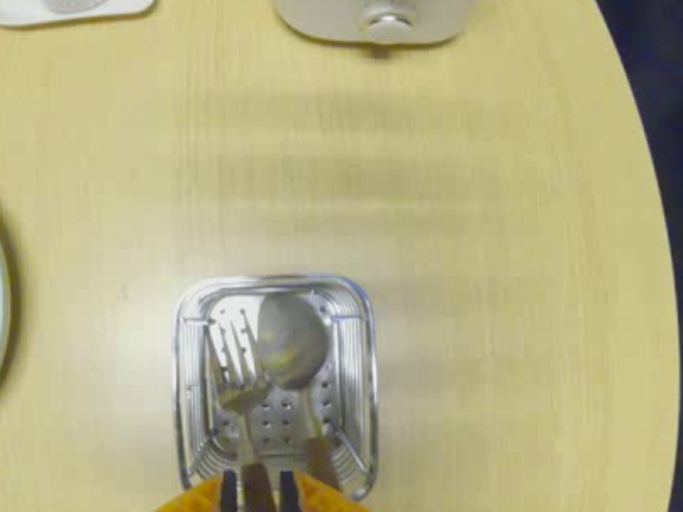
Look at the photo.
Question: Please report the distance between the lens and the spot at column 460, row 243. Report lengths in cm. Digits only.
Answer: 31.8

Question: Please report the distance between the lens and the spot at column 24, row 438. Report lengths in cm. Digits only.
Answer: 25.9

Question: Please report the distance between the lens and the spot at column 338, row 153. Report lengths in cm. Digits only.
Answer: 31.8

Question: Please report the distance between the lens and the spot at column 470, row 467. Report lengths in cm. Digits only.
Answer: 29.2

